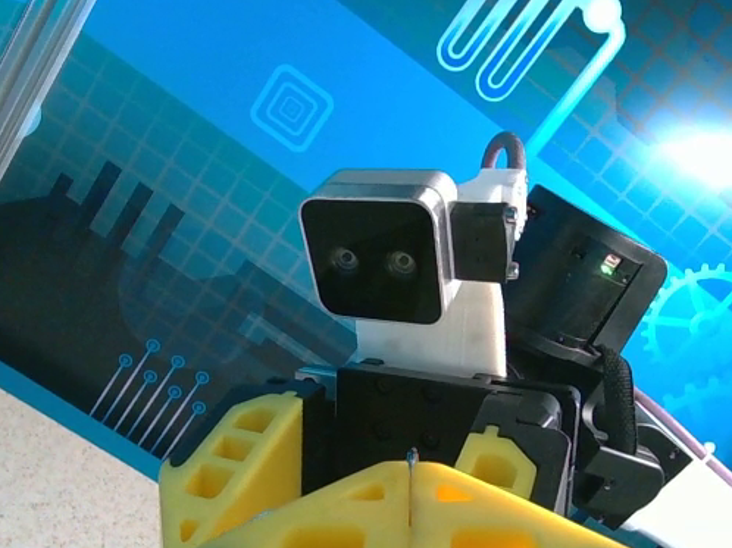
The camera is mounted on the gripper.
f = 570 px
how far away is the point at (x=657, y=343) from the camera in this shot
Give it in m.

0.683m

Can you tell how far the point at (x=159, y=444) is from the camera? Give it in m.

0.774m

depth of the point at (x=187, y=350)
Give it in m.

0.737m

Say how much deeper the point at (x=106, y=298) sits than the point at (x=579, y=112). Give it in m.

0.106m

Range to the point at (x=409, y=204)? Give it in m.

0.154m

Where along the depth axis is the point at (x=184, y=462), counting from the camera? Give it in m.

0.151m

